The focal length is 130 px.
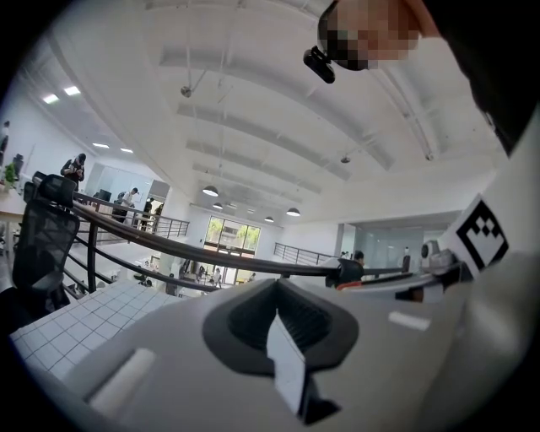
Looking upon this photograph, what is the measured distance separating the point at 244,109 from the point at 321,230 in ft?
15.483

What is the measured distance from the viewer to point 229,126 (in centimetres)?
273.9

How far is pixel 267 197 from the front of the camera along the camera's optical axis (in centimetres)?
640.2

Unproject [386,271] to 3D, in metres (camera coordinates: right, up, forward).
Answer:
(1.573, -0.772, 1.342)

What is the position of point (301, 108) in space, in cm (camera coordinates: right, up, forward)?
(55.0, 208.5, 199.3)

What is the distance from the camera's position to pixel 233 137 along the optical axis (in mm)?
3286

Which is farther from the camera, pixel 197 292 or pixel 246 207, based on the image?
pixel 246 207

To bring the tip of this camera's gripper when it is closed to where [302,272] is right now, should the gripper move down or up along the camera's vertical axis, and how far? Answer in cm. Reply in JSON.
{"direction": "down", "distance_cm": 35.6}

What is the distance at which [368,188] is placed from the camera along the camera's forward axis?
345.8 centimetres

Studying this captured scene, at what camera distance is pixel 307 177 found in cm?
458.8

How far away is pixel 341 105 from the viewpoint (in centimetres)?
180.5

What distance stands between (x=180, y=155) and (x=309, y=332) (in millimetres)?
5169

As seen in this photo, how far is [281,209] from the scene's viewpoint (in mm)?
6858

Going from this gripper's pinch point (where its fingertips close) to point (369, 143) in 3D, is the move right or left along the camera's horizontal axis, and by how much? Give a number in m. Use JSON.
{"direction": "right", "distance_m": 2.330}

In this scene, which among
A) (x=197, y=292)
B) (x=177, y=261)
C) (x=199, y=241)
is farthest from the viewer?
(x=199, y=241)

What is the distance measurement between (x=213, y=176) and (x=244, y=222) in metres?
2.747

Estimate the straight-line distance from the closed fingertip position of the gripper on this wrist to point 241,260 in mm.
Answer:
686

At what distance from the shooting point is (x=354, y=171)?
3600 millimetres

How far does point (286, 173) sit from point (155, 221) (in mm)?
5180

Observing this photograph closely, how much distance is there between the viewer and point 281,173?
4.634 meters

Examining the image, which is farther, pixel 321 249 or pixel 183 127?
pixel 321 249

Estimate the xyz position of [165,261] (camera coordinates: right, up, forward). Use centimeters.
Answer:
(-473.1, -203.1, 444.5)

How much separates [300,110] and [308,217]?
163.84 inches

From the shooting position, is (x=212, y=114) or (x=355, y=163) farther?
(x=355, y=163)

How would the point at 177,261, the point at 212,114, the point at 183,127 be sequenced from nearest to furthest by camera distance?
the point at 212,114, the point at 183,127, the point at 177,261

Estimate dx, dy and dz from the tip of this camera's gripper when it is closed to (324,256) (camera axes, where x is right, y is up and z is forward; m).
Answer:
(1.891, -1.465, 4.294)

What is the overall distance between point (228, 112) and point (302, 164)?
2642mm
